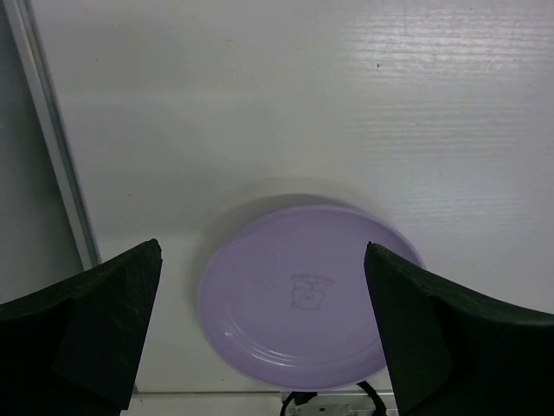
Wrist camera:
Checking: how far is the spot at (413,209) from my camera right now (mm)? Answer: 277
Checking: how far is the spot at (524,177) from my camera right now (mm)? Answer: 266
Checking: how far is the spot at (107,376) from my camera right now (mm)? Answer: 99
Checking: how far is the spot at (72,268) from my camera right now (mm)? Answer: 303
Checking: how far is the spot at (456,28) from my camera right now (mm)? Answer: 223
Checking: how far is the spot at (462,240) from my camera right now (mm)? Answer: 289
